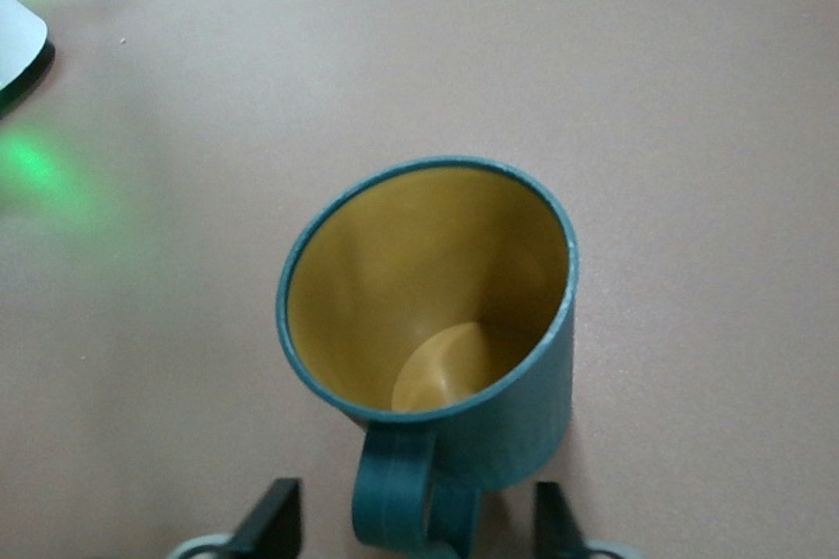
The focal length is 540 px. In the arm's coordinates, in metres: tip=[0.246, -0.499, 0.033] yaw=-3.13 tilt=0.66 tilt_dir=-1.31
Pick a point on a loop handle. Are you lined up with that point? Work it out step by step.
Loop handle: pixel (413, 507)
Going straight down, the gripper lands at: (417, 522)
Gap right in the image ~ 0.011 m
Gap up in the image ~ -0.004 m
Image right, in the arm's axes = (cos(yaw), sin(yaw)) = (cos(-3.13), sin(-3.13)) = (-1.000, -0.012)
Image up, in the arm's axes = (-sin(yaw), cos(yaw)) = (0.012, -1.000)
Move = gap right * image right + gap up * image up = 0.011 * (-1.000, -0.012) + (-0.004) * (0.012, -1.000) = (-0.011, 0.004) m
Goal = tip + move = (0.246, -0.499) + (-0.011, 0.004) = (0.235, -0.495) m
Distance to move = sqrt((-0.011)**2 + 0.004**2) = 0.012 m
Lined up (within 0.02 m)? 0.012 < 0.02, so yes
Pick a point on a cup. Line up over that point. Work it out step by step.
Cup: pixel (427, 319)
Going straight down, the gripper lands at: (417, 522)
Gap right in the image ~ -0.002 m
Gap up in the image ~ 0.085 m
Image right, in the arm's axes = (cos(yaw), sin(yaw)) = (cos(-3.13), sin(-3.13)) = (-1.000, -0.012)
Image up, in the arm's axes = (-sin(yaw), cos(yaw)) = (0.012, -1.000)
Move = gap right * image right + gap up * image up = -0.002 * (-1.000, -0.012) + 0.085 * (0.012, -1.000) = (0.003, -0.085) m
Goal = tip + move = (0.246, -0.499) + (0.003, -0.085) = (0.249, -0.584) m
Distance to move = sqrt(0.003**2 + (-0.085)**2) = 0.085 m
Lined up before the move (within 0.02 m)? 0.085 >= 0.02, so no
